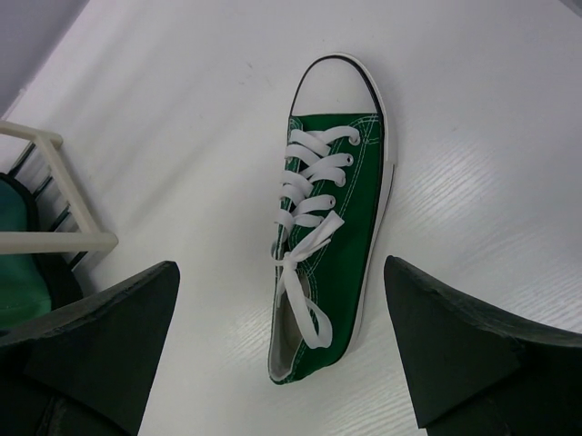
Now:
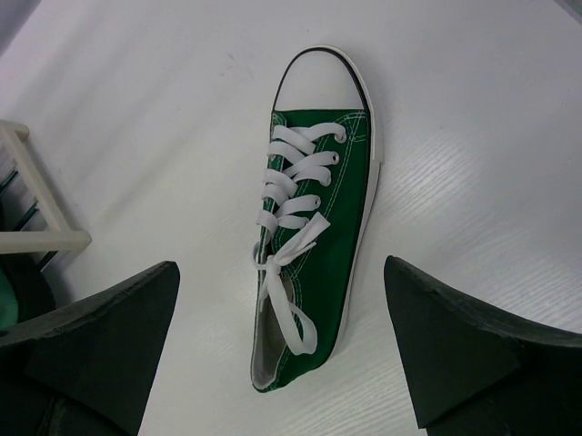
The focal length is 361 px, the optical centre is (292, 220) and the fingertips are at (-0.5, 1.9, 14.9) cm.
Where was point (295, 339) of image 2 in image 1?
[311, 333]
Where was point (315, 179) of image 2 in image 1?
[330, 180]
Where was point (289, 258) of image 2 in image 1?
[305, 254]
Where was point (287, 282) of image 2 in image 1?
[304, 278]
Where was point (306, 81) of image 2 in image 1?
[322, 87]
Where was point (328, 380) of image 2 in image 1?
[343, 377]
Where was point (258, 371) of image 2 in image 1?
[275, 363]
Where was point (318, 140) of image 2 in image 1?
[333, 143]
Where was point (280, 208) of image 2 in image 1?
[297, 207]
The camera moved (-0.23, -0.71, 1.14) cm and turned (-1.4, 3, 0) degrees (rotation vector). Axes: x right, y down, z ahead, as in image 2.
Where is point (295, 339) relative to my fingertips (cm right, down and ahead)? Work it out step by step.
Match in image 1: (311, 333)
Lens distortion: small
Without the rotation = (311, 333) rotated by (1.4, -3, 0) degrees = (292, 323)
Disparity in y = 323 − 339 = -16 px
Pixels from centre = 323 − 220 = 103 px
Depth = (focal length × move down − pixels from centre × move ahead) ÷ disparity = (361 × (-0.71) − 103 × 1.14) ÷ (-16) = (-256.31 − 117.42) ÷ (-16) = -373.73 ÷ (-16) = 23.4 cm
Right of the camera = (x − centre x) × depth ÷ focal length = (295 − 292) × 23.4 ÷ 361 = 0.2 cm
Down from the camera = (y − centre y) × depth ÷ focal length = (339 − 220) × 23.4 ÷ 361 = 7.7 cm
From the fingertips = (right, down, depth) − fingertips = (0.2, 7.7, 23.4) − (-0.5, 1.9, 14.9) = (0.7, 5.8, 8.5) cm
Between the fingers? no
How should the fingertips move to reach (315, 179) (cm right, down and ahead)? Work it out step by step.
Match in image 1: (330, 180)
Lens distortion: small
Without the rotation = (330, 180) rotated by (1.4, -3, 0) degrees = (311, 171)
Disparity in y = 171 − 179 = -8 px, too small to triangulate
Depth by eye ≈ 25.3 cm
Right of the camera = (x − centre x) × depth ÷ focal length = (315 − 292) × 25.3 ÷ 361 = 1.6 cm
Down from the camera = (y − centre y) × depth ÷ focal length = (179 − 220) × 25.3 ÷ 361 = -2.9 cm
From the fingertips = (right, down, depth) − fingertips = (1.6, -2.9, 25.3) − (-0.5, 1.9, 14.9) = (2.1, -4.8, 10.4) cm
Between the fingers? no
